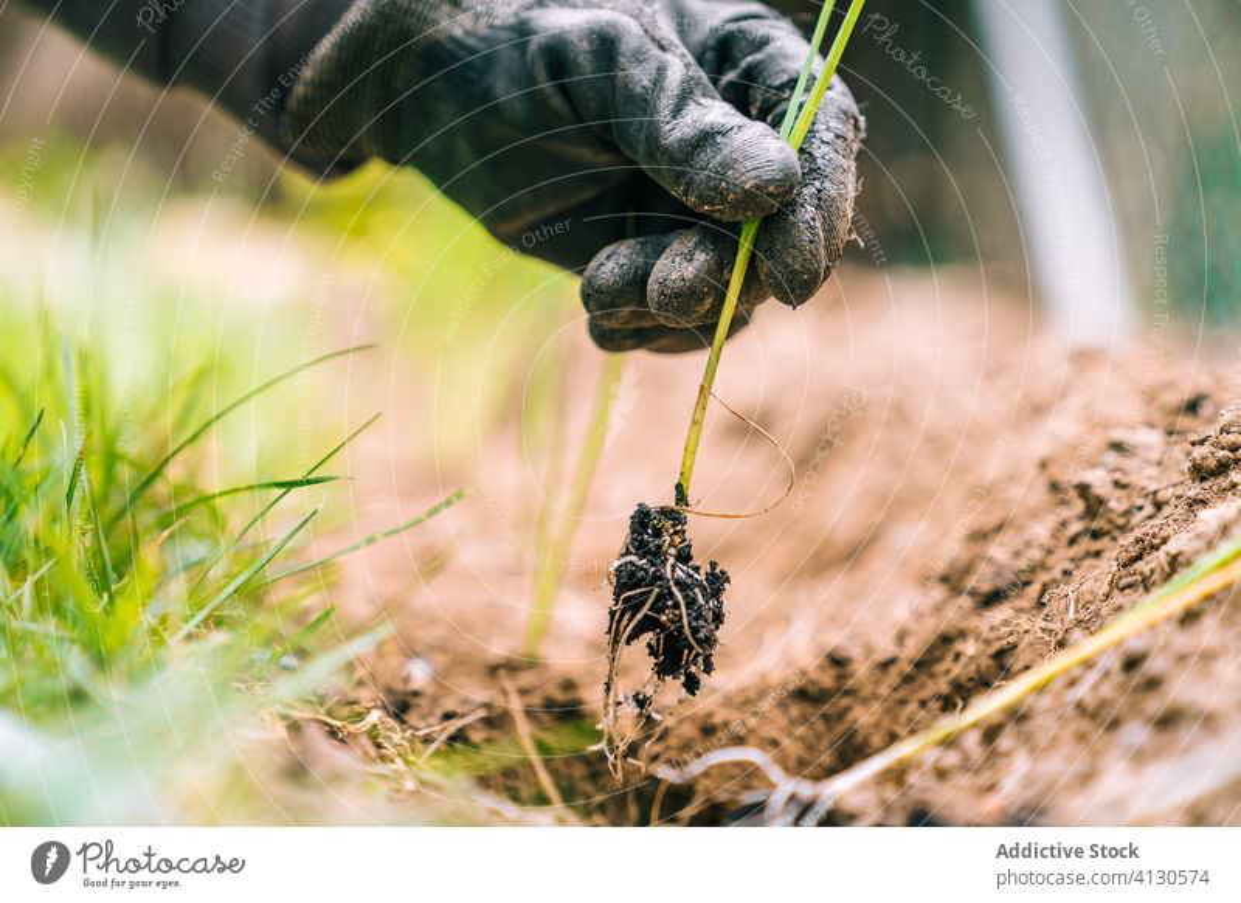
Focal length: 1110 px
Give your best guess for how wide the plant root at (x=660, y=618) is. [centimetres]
It measures about 2 cm.

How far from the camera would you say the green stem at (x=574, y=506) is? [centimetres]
Roughly 29 cm.

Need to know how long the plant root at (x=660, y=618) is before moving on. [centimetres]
It comes to about 5 cm.

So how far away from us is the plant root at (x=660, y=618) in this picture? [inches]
The plant root at (x=660, y=618) sits about 8 in away.

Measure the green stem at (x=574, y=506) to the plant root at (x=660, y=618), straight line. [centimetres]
Looks like 9 cm.

